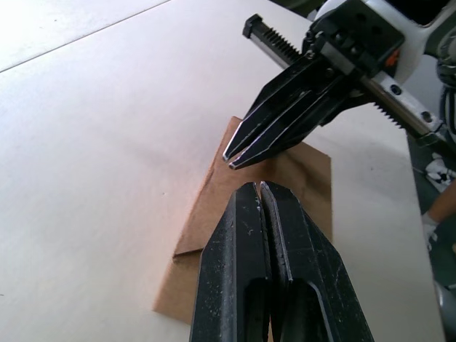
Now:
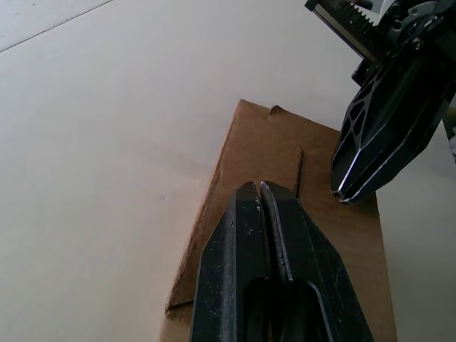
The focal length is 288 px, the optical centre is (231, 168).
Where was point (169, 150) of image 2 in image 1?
[169, 155]
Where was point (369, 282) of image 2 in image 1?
hidden
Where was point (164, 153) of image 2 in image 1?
[165, 157]
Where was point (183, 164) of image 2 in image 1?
[181, 168]
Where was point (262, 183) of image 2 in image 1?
on the gripper
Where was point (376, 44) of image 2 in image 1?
moved
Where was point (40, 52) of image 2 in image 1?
[60, 63]
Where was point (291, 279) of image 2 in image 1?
on the gripper
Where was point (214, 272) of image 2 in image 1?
on the gripper
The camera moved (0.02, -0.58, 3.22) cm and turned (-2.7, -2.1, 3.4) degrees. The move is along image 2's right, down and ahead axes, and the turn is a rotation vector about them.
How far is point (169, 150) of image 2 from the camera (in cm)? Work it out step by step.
Match in image 1: (169, 155)
Lens distortion: small
With the camera's turn undone = (169, 155) rotated by (2.7, 2.1, -3.4) degrees = (179, 145)
Disparity in x = 179 - 169 = 10 px
Pixels from centre = 179 - 231 = -52 px
Depth = (focal length * move right - pixels from centre * move ahead) / disparity = (288 * 0.02 - (-52) * 3.22) / 10 = (5.76 - (-167.44)) / 10 = 173.2 / 10 = 17.3 cm
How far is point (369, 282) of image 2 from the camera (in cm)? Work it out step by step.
Match in image 1: hidden, so can't triangulate
Estimated depth ≈ 9.7 cm
